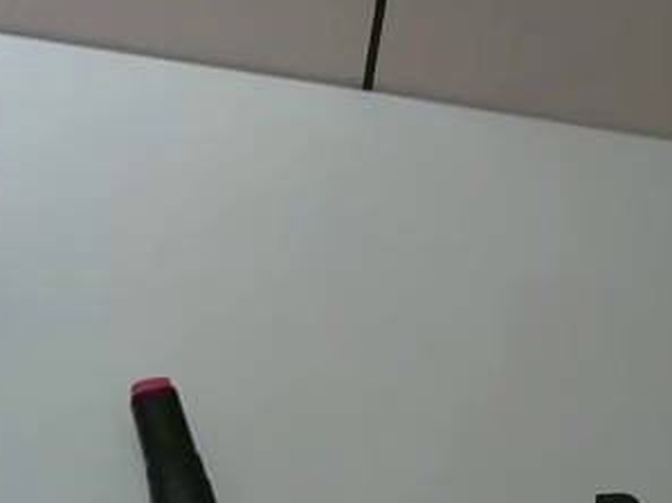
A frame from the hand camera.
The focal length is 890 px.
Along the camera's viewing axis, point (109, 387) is 28.6 cm out.
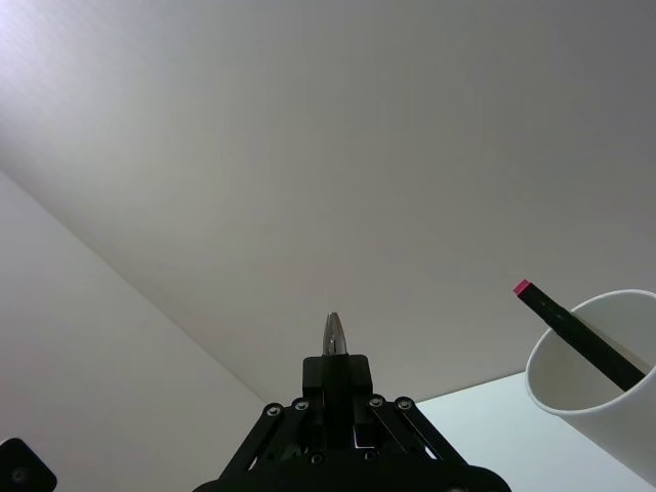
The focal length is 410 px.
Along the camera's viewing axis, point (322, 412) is 14.8 cm out.
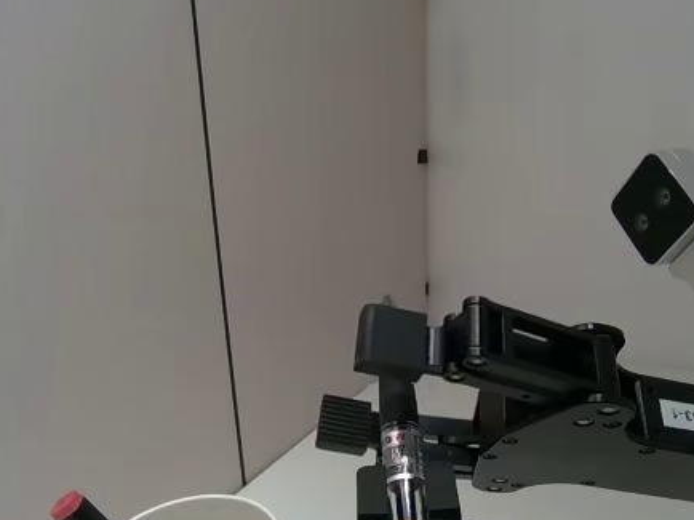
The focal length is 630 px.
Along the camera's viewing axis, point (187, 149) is 47.2 cm out.
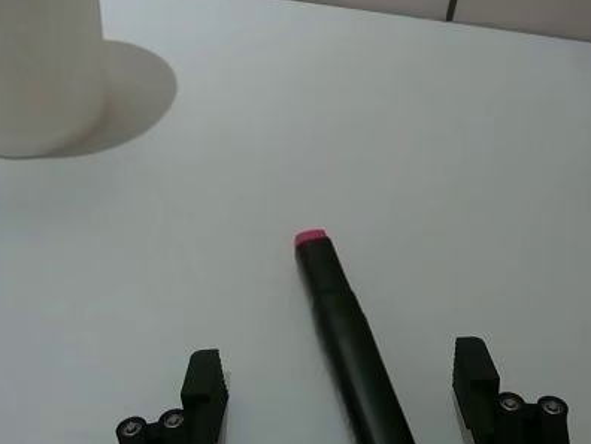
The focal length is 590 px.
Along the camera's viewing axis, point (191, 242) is 23.7 cm out.
